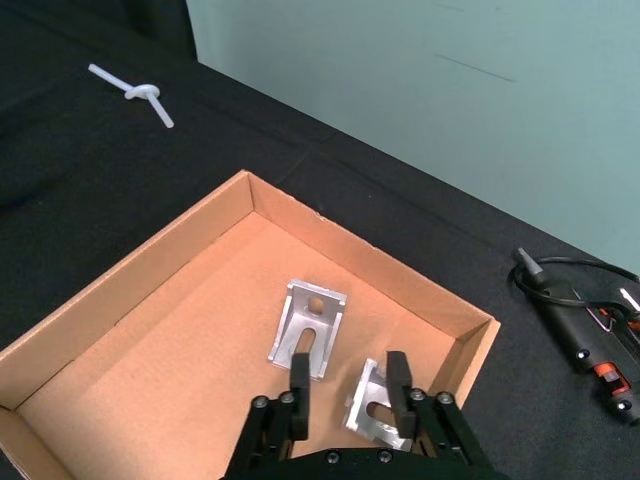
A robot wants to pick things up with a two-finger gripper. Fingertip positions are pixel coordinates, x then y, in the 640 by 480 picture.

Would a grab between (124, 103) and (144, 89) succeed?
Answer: Yes

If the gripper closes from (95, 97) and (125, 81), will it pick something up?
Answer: Yes

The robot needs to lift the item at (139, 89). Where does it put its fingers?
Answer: [[128, 111], [157, 84]]

